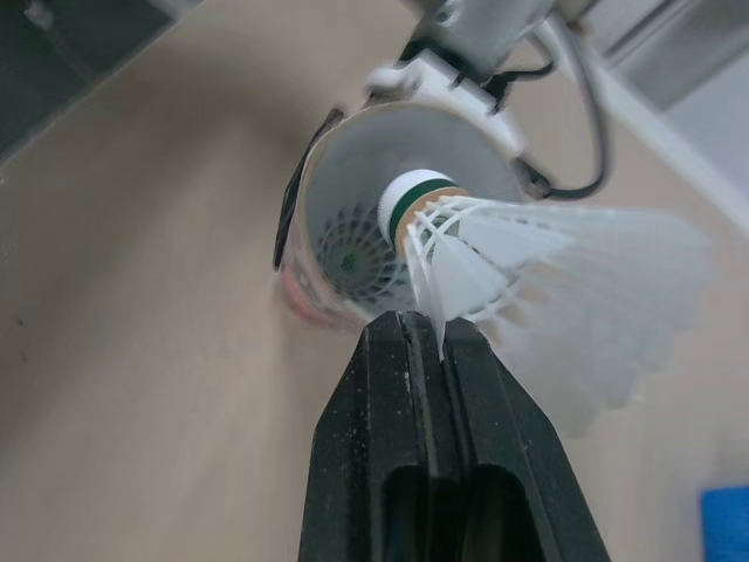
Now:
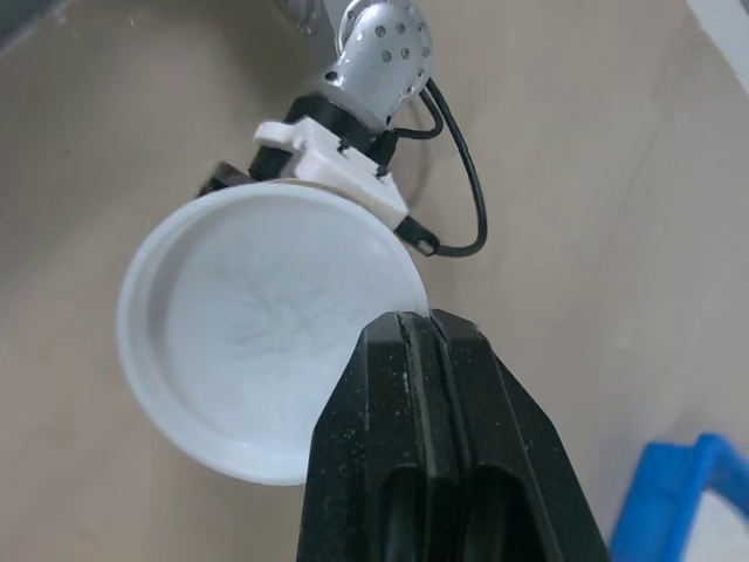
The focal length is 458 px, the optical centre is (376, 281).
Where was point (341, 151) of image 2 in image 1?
moved
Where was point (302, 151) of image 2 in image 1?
moved
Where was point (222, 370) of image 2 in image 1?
hidden
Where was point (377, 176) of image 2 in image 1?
moved
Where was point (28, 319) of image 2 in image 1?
out of view
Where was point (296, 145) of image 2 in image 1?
moved
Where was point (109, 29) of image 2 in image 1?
[44, 155]
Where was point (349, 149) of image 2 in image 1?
moved
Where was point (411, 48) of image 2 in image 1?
moved
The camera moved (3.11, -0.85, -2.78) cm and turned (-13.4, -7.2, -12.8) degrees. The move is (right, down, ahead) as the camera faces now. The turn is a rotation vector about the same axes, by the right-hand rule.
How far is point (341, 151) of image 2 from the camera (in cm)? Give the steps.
In image 1: it moved, so can't triangulate
Depth ≈ 18.6 cm
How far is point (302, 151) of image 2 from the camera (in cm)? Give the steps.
In image 1: it moved, so can't triangulate
Depth ≈ 17.7 cm
